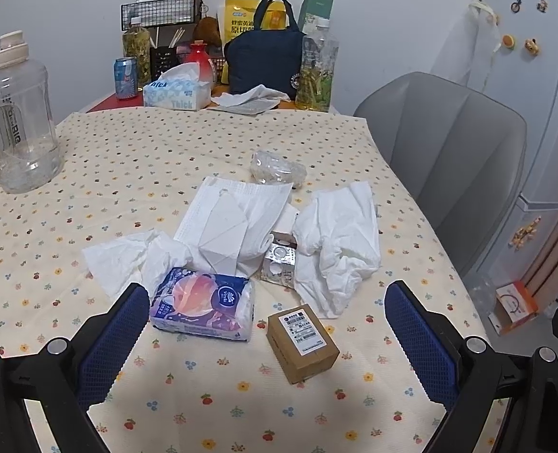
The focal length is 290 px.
the flowered tablecloth at (26, 279)/the tissue box at (177, 93) closer to camera - The flowered tablecloth
the white mask wrapper at (232, 222) vs the small cardboard box at (302, 346) farther - The white mask wrapper
line length the purple tissue pack at (203, 308) to the spot at (163, 210) - 15 cm
viewer distance to the silver blister pack at (280, 262) - 24 cm
the tissue box at (177, 93) distance from the white mask wrapper at (232, 222) - 45 cm
